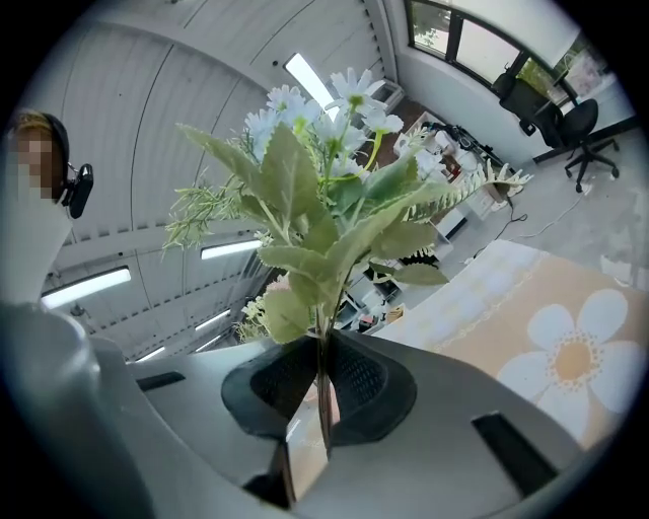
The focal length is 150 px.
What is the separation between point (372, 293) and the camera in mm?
2555

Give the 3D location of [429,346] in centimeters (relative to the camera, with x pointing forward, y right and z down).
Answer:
(25.6, 21.6, 18.4)

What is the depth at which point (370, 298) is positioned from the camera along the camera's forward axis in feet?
8.301

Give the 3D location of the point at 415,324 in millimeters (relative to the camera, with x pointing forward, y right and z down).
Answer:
(361, 243, 183)

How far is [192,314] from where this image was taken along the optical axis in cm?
321.6

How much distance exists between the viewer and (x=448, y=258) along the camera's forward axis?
78.02 inches

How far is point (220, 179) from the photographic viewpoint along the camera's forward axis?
1647mm

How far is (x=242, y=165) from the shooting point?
90 mm

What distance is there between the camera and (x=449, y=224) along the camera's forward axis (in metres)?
2.402

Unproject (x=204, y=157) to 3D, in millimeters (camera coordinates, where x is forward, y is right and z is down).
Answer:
(1264, -1354, -1119)

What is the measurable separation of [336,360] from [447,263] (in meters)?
2.565

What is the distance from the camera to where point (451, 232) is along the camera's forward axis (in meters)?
2.406

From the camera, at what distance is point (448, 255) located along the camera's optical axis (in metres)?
2.043
